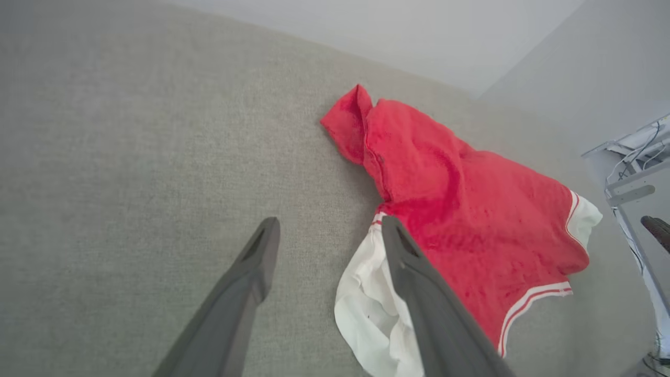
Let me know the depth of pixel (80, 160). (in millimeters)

182 millimeters

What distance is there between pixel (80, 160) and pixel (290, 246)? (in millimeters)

171 millimeters

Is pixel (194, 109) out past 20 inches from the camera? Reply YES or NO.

NO

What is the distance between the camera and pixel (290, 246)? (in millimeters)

206 millimeters

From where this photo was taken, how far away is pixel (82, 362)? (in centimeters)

13.7 centimeters

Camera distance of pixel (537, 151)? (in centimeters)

41.9 centimeters

